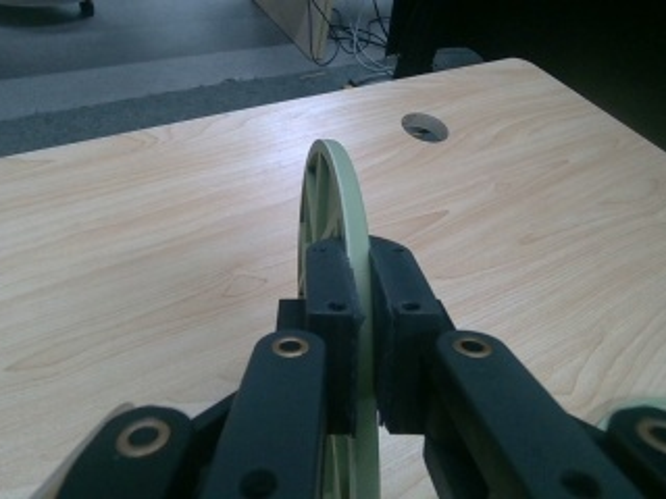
Distance from camera: which is greater, the point at (x=354, y=329) or the point at (x=38, y=221)? Answer in a sentence.
The point at (x=38, y=221) is the farther one.

how much further back is the point at (x=473, y=36) compared to the point at (x=442, y=196)
(Unit: inches) Tell me briefly.
40 inches more distance.

How far is the point at (x=373, y=258) from where the picture was taken? (Unit: inches) Tell me briefly.
4 inches from the camera.

Report the depth value at the point at (x=242, y=136). (Unit: inches) Answer in a sentence.
That's 16 inches.

Now find how far the point at (x=38, y=221) is from the point at (x=354, y=329). (Unit: inches) Tell me briefly.
Looks like 12 inches.

From where this photo was taken, how far away is the point at (x=573, y=263)? (Unit: inches) Tell me briefly.
Maybe 15 inches.

